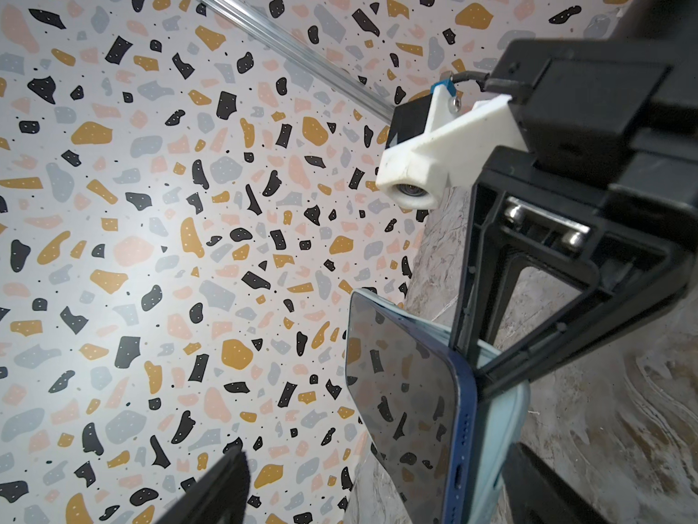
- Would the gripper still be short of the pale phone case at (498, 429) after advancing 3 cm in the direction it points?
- no
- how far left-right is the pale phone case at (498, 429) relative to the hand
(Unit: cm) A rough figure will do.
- right: 4 cm
